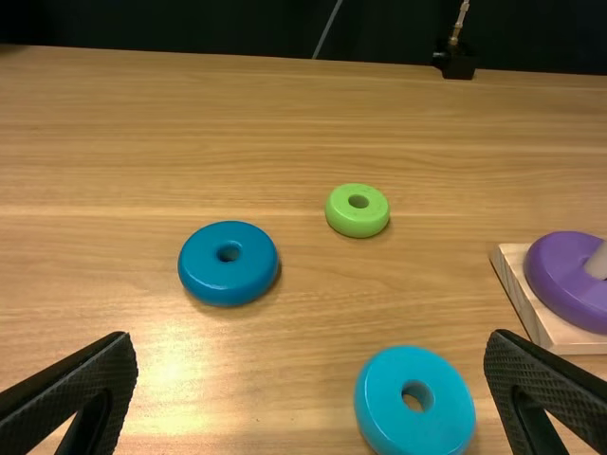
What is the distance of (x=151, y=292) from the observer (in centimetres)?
24.5

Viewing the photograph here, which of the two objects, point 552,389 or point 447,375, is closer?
point 552,389

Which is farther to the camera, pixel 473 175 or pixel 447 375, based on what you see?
pixel 473 175

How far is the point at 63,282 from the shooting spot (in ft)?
0.805

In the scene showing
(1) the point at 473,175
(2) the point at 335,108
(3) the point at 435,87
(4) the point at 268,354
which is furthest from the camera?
(3) the point at 435,87

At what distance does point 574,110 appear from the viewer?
506 mm

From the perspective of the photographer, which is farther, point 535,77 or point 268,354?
point 535,77

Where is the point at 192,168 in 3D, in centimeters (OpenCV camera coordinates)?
(-10.7, -5.4, 34.7)

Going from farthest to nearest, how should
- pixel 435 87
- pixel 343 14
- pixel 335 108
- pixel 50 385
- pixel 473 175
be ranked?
pixel 343 14 > pixel 435 87 > pixel 335 108 > pixel 473 175 > pixel 50 385

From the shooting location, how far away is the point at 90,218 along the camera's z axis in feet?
0.950

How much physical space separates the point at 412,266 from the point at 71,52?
551mm

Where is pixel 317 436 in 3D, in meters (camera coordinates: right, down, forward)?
(0.005, 0.108, 0.189)

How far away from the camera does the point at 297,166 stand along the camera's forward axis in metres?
0.361

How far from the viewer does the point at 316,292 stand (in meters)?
0.255

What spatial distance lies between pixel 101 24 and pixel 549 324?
2.123ft

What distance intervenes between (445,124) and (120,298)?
392mm

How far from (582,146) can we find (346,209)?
338 mm

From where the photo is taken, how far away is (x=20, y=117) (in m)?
0.389

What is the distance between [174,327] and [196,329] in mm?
14

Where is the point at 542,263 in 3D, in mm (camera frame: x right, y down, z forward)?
(152, 25, 237)

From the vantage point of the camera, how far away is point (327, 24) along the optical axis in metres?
0.532

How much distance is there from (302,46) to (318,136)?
249mm

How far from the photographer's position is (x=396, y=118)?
0.447 m
